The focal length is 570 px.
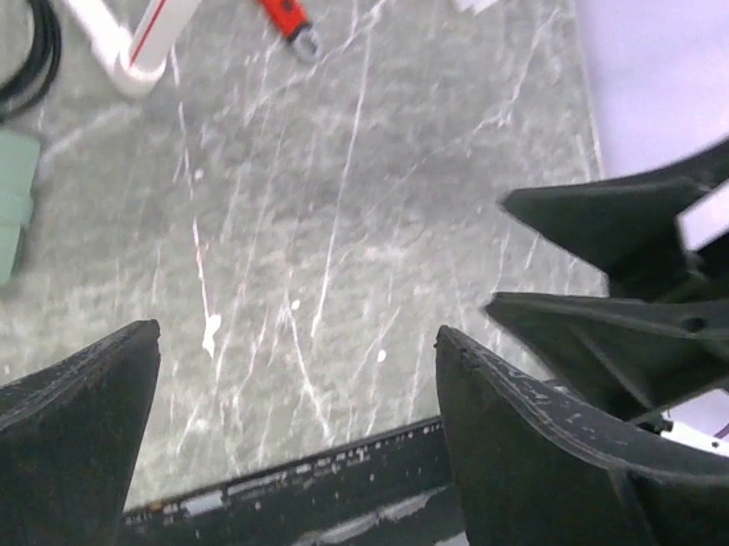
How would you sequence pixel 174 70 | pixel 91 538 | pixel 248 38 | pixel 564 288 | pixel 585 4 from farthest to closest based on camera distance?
pixel 585 4, pixel 564 288, pixel 248 38, pixel 174 70, pixel 91 538

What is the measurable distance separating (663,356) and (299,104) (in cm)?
39.8

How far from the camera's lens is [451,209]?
25.21 inches

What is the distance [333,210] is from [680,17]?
1.883 feet

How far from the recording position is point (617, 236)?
0.33 meters

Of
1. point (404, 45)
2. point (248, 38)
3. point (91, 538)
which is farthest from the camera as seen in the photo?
point (404, 45)

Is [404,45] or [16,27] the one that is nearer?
[16,27]

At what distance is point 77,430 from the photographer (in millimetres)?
95

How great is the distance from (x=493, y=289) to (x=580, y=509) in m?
0.61

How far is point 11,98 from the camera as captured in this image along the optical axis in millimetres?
391

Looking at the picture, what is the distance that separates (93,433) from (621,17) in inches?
36.84

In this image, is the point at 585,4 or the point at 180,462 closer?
the point at 180,462

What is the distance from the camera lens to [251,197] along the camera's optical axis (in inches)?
19.66

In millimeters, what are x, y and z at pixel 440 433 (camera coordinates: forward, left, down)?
(596, -77, 165)

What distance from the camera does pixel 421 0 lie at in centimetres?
65.0

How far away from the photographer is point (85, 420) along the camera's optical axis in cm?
9.8

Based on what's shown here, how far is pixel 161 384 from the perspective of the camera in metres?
0.44

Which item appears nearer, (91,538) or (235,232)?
(91,538)

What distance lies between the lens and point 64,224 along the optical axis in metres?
0.41

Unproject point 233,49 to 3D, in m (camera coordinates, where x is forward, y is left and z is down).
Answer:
(0.504, 0.119, -0.202)

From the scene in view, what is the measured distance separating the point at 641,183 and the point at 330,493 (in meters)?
0.37

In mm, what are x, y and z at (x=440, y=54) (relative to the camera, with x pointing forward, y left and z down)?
(658, -86, -250)

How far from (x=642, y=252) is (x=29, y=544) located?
1.054ft
